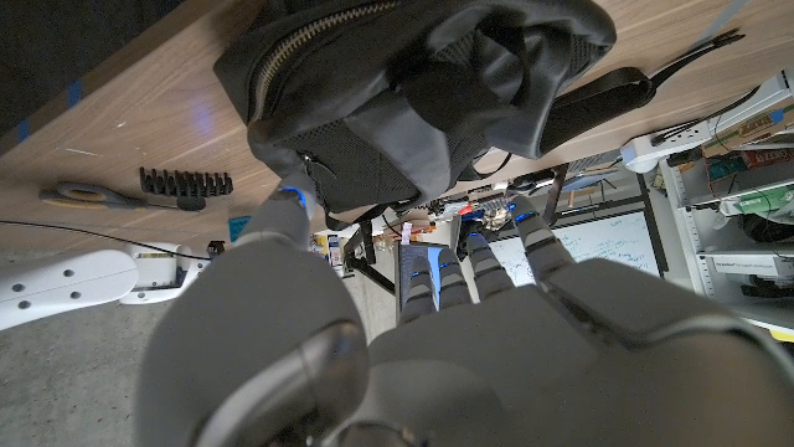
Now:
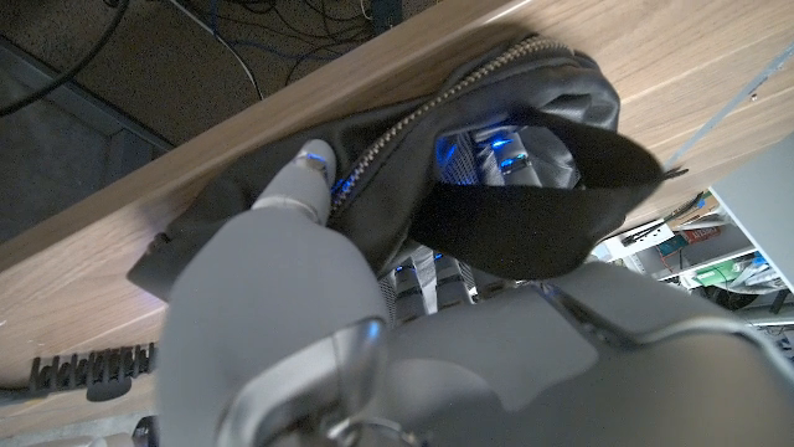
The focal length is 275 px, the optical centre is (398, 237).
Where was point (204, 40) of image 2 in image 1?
out of view
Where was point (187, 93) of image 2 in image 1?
out of view
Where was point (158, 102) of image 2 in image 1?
out of view
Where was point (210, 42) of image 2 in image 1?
out of view
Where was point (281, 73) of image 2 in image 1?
out of view
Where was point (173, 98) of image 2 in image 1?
out of view
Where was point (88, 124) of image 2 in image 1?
out of view
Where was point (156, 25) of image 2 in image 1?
out of view
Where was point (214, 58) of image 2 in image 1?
out of view
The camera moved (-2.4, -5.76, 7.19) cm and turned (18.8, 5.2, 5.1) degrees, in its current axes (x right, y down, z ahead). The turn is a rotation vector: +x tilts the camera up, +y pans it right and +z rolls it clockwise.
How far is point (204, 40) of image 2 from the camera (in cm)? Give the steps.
Same point in image 1: out of view, so can't triangulate
Depth by eye: about 97.8 cm
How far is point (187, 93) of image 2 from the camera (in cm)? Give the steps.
Same point in image 1: out of view, so can't triangulate
Depth by eye: about 108.9 cm
